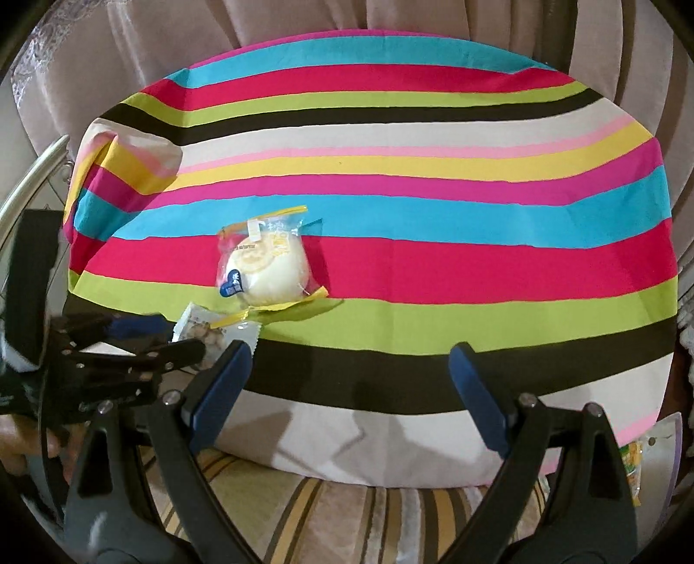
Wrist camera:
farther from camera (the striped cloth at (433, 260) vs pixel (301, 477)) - The striped cloth at (433, 260).
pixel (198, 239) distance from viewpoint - 11 in.
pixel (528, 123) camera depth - 12 in.
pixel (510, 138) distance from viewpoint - 12 in.
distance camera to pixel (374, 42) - 14 in.
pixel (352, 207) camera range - 11 in.
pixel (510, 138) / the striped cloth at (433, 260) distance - 10 in.
